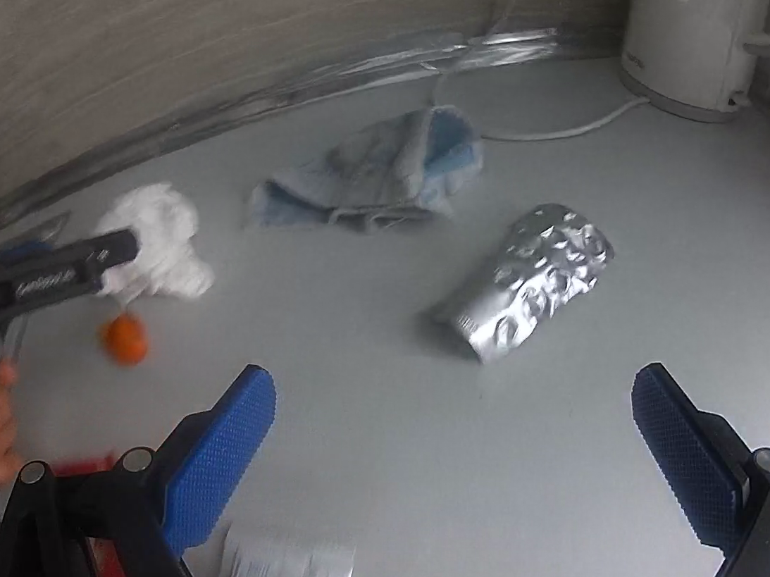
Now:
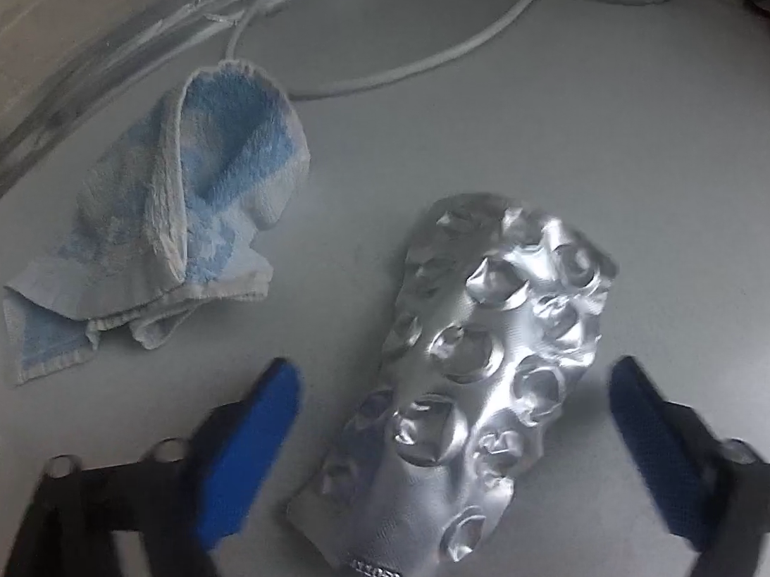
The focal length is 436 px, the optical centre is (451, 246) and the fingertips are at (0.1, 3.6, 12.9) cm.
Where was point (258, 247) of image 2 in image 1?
[447, 200]
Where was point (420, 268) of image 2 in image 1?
[522, 229]
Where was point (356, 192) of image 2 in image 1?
[499, 191]
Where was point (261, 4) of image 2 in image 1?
[458, 66]
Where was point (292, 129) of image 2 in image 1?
[476, 151]
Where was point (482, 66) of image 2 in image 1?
[585, 144]
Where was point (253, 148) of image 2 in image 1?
[453, 153]
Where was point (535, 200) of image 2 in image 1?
[586, 215]
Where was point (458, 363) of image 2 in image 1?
[527, 259]
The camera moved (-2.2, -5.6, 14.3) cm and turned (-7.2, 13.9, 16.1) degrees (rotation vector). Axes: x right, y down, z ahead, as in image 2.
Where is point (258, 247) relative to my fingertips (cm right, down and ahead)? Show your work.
In image 1: (447, 200)
Lens distortion: small
With the camera's turn undone = (447, 200) rotated by (7.2, -13.9, -16.1) degrees = (317, 160)
Parallax in y = 160 - 247 = -87 px
Pixels from centre = 160 - 246 = -86 px
Depth = (focal length * move down - pixels from centre * move ahead) / parallax = (436 * (-5.6) - (-86) * 14.3) / (-87) = (-2441.6 - (-1229.8)) / (-87) = -1211.8 / (-87) = 13.9 cm
Right of the camera: about -6.6 cm
Down from the camera: about 0.0 cm
From the fingertips = (right, down, depth) - fingertips = (-6.6, 0.0, 13.9) - (0.1, 3.6, 12.9) = (-6.7, -3.6, 1.0) cm
Would closing now pinch that exact spot? no
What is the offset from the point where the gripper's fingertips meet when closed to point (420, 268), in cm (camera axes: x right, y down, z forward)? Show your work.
In image 1: (522, 229)
Lens distortion: small
With the camera's turn undone = (522, 229) rotated by (7.2, -13.9, -16.1) degrees = (402, 170)
Parallax in y = 170 - 268 = -98 px
Pixels from centre = 170 - 246 = -76 px
Depth = (focal length * move down - pixels from centre * move ahead) / parallax = (436 * (-5.6) - (-76) * 14.3) / (-98) = (-2441.6 - (-1086.8)) / (-98) = -1354.8 / (-98) = 13.8 cm
Right of the camera = (x - centre x) * depth / focal length = (420 - 451) * 13.8 / 436 = -1.0 cm
Down from the camera = (y - centre y) * depth / focal length = (268 - 246) * 13.8 / 436 = 0.7 cm
From the fingertips = (right, down, depth) - fingertips = (-1.0, 0.7, 13.8) - (0.1, 3.6, 12.9) = (-1.1, -2.9, 0.9) cm
Would closing now pinch that exact spot? no
